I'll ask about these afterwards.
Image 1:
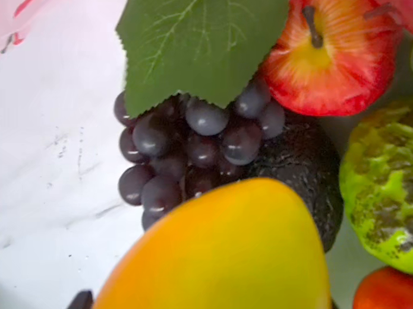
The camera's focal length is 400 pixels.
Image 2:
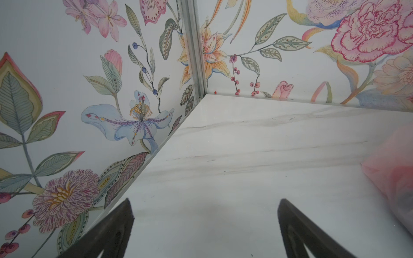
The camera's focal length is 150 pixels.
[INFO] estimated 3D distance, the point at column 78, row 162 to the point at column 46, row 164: 39 mm
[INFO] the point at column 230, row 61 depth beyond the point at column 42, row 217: 262 mm
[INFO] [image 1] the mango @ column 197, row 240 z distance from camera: 75 mm
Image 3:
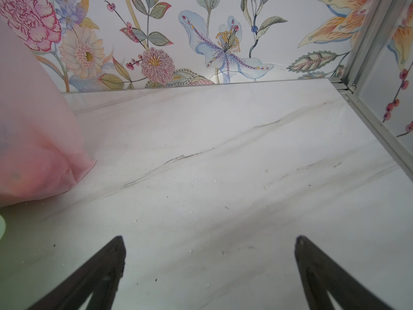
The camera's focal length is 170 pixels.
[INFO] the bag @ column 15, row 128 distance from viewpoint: 189 mm
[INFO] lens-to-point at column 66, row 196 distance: 246 mm
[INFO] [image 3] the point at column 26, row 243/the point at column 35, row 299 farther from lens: the point at column 26, row 243
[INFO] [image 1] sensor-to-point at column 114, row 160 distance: 323 mm
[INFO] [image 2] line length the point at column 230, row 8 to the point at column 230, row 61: 131 mm
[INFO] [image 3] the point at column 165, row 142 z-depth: 297 mm
